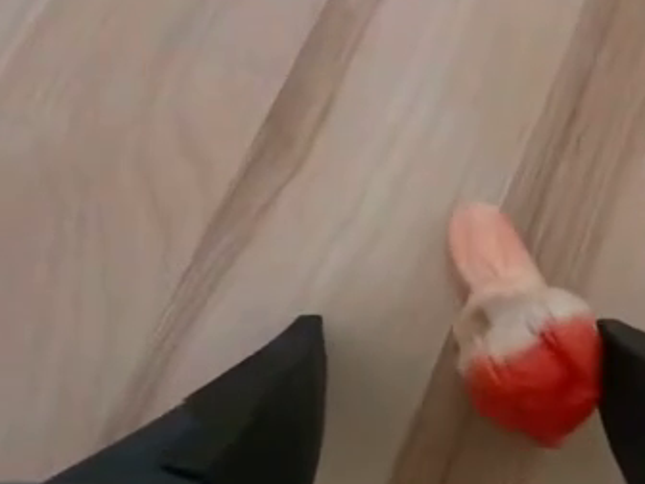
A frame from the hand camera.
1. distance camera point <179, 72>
117 millimetres
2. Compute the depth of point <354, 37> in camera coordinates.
118 millimetres
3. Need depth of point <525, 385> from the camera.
89 millimetres
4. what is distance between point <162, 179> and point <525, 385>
70 millimetres
